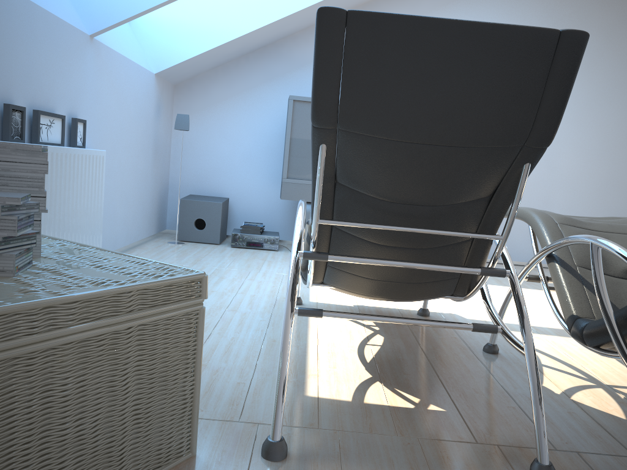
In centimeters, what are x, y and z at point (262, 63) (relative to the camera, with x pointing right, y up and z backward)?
(-51, 171, -543)

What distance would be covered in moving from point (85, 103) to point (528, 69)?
2831mm

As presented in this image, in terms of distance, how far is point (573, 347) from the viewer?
2.86 metres

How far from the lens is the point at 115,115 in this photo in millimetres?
3954

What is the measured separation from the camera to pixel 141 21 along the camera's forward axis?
4.73 meters

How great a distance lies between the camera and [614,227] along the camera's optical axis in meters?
2.36

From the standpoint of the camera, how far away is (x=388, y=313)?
3199 millimetres

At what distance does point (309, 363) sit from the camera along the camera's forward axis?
227cm

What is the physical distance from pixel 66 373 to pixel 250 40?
4.40m

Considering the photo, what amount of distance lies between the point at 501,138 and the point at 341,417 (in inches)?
40.1

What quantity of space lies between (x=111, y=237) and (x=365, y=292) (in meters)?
2.60

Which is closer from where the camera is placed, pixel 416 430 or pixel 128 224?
pixel 416 430

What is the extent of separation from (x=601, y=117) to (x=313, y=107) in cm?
493

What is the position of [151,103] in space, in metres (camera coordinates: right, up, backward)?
(-1.42, 1.15, -4.77)

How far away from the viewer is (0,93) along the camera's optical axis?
2517 millimetres

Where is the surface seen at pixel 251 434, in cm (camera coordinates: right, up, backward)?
(-18, -60, -162)

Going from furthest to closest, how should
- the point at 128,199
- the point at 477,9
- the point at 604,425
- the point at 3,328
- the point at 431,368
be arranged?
the point at 477,9 → the point at 128,199 → the point at 431,368 → the point at 604,425 → the point at 3,328

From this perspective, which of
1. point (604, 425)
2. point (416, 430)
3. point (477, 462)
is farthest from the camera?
point (604, 425)

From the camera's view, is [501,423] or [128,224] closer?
[501,423]

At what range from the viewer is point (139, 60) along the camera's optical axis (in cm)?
445

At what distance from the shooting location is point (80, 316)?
43.7 inches

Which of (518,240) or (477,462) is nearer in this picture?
(477,462)

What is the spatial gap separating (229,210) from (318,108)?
413cm
